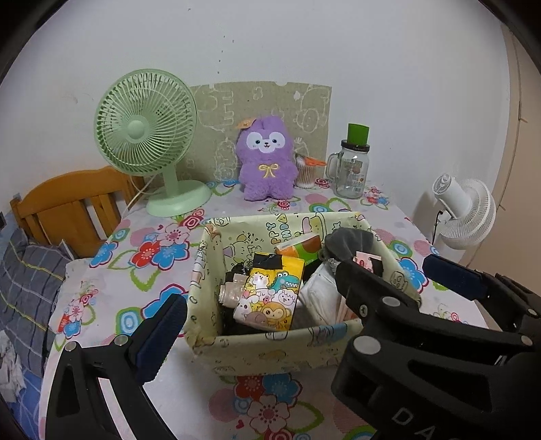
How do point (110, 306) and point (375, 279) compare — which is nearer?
point (375, 279)

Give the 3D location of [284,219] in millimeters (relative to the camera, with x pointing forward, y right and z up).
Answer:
(253, 17, 0)

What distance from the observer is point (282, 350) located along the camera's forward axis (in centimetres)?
12.4

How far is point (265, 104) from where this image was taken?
0.507 meters

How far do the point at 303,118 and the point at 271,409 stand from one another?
2.035 ft

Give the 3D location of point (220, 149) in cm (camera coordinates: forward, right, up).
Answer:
(56.3, -14.1, 20.3)

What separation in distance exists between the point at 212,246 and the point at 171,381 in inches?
6.59

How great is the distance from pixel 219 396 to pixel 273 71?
653 mm

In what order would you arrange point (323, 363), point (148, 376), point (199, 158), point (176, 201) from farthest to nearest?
point (199, 158) > point (176, 201) > point (323, 363) > point (148, 376)

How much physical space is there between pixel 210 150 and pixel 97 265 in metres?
0.419

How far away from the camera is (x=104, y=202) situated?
552 millimetres

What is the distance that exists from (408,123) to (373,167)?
8.44 inches

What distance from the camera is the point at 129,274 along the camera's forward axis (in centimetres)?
28.9

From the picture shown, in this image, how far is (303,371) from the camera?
179mm

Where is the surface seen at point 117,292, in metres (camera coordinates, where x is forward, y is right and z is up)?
(0.253, -0.244, -0.109)

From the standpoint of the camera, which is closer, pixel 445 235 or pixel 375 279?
pixel 375 279

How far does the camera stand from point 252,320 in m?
0.165

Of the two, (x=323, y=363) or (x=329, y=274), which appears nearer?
(x=323, y=363)

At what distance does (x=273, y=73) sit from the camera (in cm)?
46.1

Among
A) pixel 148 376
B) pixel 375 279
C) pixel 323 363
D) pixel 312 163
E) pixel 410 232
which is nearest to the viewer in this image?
pixel 148 376

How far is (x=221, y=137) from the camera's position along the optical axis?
0.546 m

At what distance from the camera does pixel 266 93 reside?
0.492m

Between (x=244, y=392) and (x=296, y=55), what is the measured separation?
0.683 metres
